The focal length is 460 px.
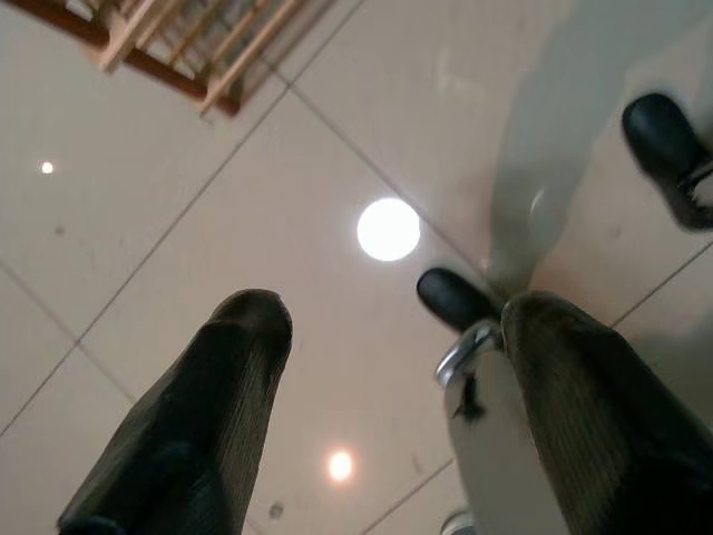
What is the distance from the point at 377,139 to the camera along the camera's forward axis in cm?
67.4

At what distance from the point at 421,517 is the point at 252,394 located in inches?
31.18

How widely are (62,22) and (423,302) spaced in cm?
52.4

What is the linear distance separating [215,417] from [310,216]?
663mm

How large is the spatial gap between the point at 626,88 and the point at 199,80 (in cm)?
57.8

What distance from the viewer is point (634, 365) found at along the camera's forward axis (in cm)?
7.0

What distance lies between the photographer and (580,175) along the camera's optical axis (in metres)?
0.632

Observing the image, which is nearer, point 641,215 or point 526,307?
point 526,307

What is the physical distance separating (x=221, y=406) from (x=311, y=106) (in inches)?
26.58

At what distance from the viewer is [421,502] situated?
0.744 m

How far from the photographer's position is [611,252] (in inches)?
25.26

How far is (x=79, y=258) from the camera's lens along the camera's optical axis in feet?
2.679

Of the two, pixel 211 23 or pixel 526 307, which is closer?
pixel 526 307

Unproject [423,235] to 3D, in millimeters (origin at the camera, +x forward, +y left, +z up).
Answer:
(684, -93, 51)

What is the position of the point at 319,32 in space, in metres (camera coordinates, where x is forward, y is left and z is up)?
(0.659, 0.063, 0.346)

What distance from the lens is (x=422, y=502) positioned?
743 millimetres

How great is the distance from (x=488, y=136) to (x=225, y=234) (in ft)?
1.438

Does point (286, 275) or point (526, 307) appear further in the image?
point (286, 275)

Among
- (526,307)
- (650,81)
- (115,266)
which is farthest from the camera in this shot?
(115,266)

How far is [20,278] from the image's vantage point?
2.797ft

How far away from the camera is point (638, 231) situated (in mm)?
632

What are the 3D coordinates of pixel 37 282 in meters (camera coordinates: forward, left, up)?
(0.847, 0.613, -0.024)

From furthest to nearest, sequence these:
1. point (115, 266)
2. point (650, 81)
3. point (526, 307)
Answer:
point (115, 266)
point (650, 81)
point (526, 307)
